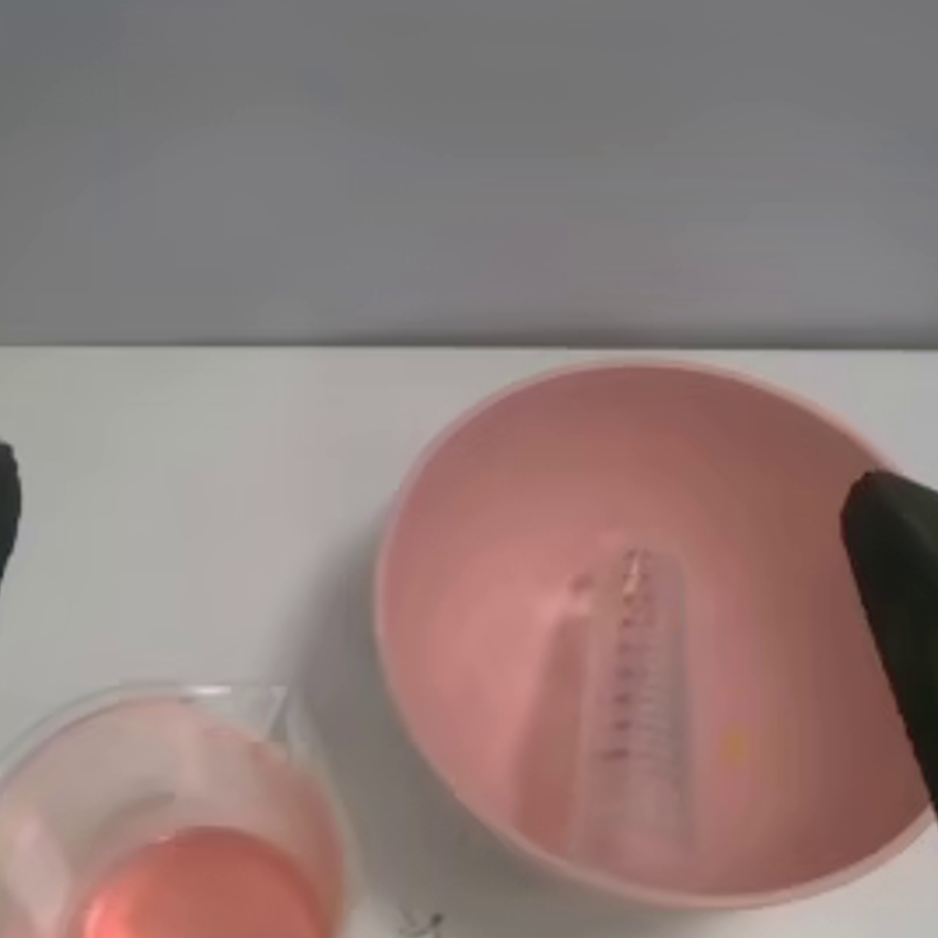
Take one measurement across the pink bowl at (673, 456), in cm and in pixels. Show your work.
Physical size: about 14.5 cm
Edges: (602, 364), (679, 905)
Size in the image = sqrt((679 - 602)^2 + (905 - 364)^2) = 546 px
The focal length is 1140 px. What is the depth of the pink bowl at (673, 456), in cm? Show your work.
Distance from the camera = focal length * physical size / size in the image = 1140 * 14.5 / 546 = 30.3 cm
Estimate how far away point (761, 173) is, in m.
0.343
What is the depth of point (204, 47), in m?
0.304
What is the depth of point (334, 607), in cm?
36.0
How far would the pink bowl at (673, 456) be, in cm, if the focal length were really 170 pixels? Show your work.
Distance from the camera = focal length * physical size / size in the image = 170 * 14.5 / 546 = 4.5 cm
